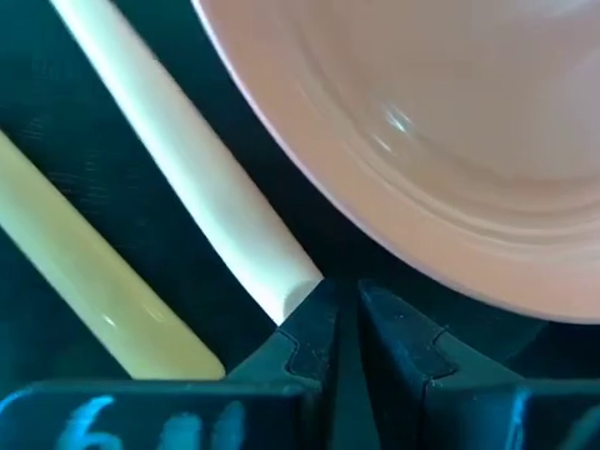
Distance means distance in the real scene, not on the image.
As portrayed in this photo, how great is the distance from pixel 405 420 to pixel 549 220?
94mm

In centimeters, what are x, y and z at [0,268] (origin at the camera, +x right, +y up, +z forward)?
(-7.8, -1.1, 10.7)

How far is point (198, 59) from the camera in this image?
11.7 cm

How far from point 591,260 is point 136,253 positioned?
13.4 cm

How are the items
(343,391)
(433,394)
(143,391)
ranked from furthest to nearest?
(343,391) > (433,394) > (143,391)

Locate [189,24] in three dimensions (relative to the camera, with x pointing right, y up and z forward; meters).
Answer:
(-0.031, 0.057, 0.116)

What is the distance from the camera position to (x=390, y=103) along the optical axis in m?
0.121

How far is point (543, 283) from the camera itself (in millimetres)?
109

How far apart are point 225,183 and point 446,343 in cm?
6.6

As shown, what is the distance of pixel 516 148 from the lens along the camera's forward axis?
5.31 inches

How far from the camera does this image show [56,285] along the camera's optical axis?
10.4 cm

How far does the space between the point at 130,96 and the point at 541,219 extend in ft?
0.416

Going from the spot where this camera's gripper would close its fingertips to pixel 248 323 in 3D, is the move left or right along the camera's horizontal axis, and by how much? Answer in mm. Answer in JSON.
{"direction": "left", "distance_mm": 30}

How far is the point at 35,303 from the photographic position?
0.109m

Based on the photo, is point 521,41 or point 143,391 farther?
point 521,41

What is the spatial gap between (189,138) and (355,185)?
0.147ft

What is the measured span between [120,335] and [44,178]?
0.149 feet

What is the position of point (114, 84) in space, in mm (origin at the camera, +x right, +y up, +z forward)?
(-47, 36, 104)

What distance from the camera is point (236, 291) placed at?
120 millimetres

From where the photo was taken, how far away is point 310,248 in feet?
0.406

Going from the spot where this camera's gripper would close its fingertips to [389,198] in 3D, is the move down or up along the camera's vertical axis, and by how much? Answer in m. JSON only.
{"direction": "up", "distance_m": 0.027}

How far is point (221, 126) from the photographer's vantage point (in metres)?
0.118

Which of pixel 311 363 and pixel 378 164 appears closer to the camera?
pixel 311 363

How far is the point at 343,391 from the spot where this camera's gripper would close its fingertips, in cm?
3.6

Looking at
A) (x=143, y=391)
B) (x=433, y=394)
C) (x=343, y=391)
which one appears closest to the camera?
(x=143, y=391)

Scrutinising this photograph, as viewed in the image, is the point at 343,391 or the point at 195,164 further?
the point at 343,391

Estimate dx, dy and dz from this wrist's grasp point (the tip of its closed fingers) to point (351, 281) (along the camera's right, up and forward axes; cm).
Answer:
(0.2, 0.2, 1.8)
